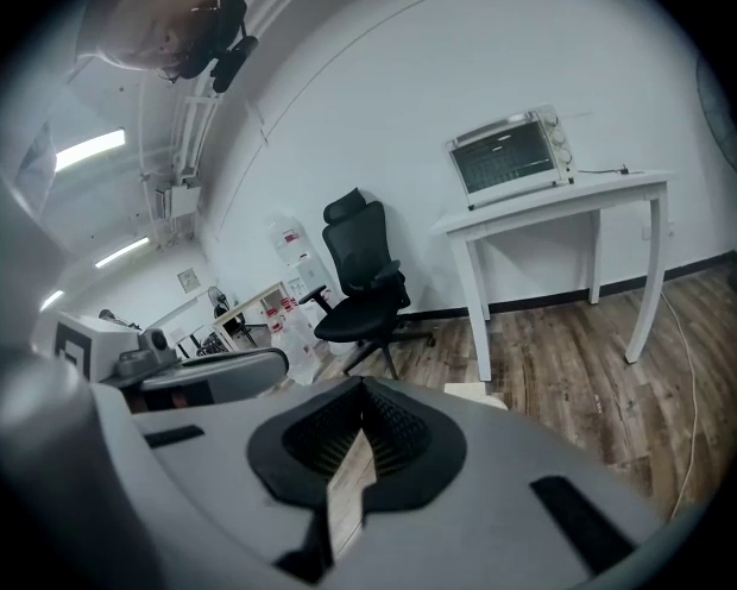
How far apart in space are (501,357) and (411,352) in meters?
0.549

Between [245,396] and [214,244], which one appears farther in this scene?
[214,244]

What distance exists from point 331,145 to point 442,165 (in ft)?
2.638

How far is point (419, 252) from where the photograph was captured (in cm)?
118.4

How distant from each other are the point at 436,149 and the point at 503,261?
760 mm

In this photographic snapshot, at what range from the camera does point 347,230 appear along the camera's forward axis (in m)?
1.214

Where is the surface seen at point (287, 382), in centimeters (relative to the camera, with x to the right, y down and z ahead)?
(-70.5, 76.6, 139.0)

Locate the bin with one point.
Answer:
[473, 397]

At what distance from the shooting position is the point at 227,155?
1576mm

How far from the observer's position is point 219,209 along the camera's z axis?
2275mm

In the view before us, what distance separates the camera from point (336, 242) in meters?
1.274

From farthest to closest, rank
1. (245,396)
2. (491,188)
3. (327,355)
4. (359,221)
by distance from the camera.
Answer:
(327,355) > (359,221) > (491,188) > (245,396)

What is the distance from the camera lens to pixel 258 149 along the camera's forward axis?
52.36 inches

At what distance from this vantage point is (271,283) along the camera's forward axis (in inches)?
94.56

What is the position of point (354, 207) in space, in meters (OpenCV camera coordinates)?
(-0.092, -0.601, 1.147)

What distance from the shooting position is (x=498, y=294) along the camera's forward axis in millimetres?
1036

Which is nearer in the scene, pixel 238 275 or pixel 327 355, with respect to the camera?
pixel 327 355

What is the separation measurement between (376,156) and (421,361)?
4.369 ft
